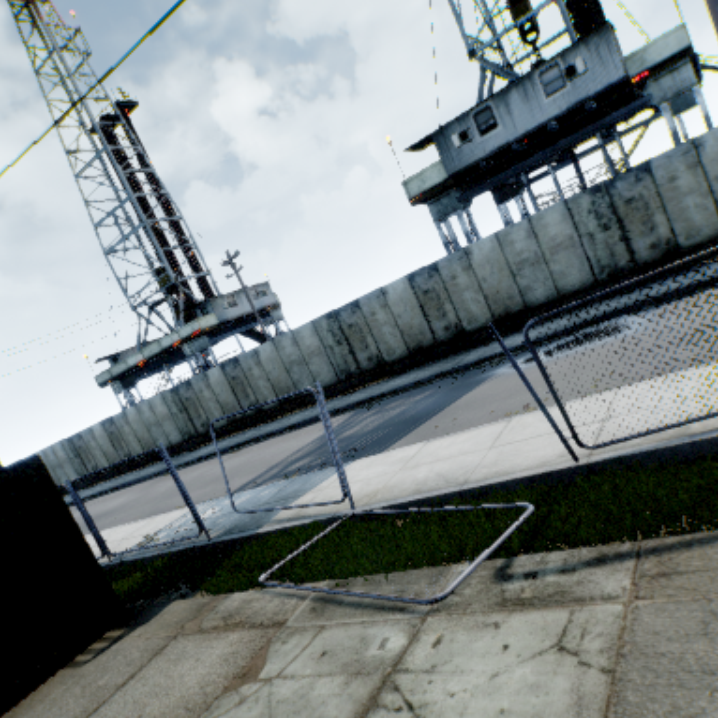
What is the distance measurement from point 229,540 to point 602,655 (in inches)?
336

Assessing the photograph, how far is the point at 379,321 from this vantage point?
79.0 feet

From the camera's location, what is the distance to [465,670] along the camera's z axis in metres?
4.61

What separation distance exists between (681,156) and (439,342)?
31.4 feet

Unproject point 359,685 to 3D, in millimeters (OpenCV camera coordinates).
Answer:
(-3, 2856, 5007)

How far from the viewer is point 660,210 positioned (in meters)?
18.5

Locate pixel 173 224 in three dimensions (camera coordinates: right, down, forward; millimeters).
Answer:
(-15008, -10653, 49231)

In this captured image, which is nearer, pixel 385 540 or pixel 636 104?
pixel 385 540

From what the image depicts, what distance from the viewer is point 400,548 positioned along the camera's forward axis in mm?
7516

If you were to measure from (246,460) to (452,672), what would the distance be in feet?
57.1

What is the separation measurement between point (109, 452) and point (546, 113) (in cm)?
2914

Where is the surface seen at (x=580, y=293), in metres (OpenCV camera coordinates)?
(7.27, -2.07, 20.15)

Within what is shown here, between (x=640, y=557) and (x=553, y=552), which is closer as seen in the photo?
(x=640, y=557)

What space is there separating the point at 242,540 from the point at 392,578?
5274mm

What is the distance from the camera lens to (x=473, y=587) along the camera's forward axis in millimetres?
5787

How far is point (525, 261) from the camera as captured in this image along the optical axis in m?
20.7

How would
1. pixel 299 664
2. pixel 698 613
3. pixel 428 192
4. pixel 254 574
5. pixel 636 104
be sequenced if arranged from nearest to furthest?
pixel 698 613, pixel 299 664, pixel 254 574, pixel 636 104, pixel 428 192

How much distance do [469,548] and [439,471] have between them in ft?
9.91

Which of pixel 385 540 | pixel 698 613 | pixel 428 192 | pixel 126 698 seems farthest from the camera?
pixel 428 192

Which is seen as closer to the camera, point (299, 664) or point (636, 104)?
point (299, 664)

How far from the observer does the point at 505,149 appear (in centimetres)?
2393

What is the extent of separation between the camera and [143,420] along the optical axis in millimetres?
33046

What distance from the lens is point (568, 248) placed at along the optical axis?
19966 millimetres
